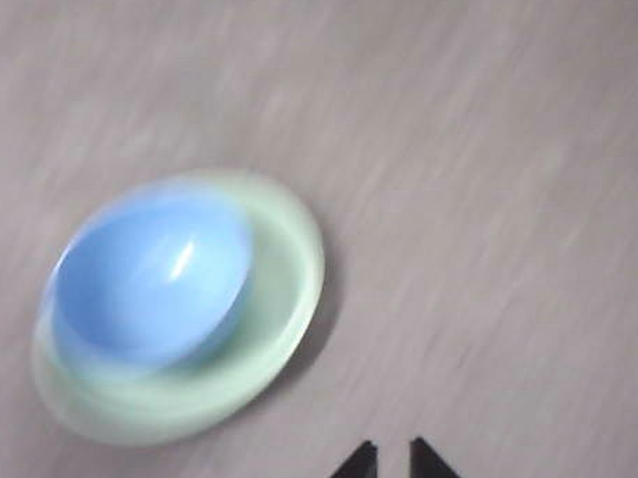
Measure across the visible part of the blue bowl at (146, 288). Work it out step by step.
Physical span ≈ 13.4 cm
Edge pixels: (49, 298), (251, 258)
Span in pixels = √((251 - 49)² + (298 - 258)²) = 206 px
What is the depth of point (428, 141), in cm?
53.3
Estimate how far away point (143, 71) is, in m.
0.61
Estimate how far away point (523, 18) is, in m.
0.60
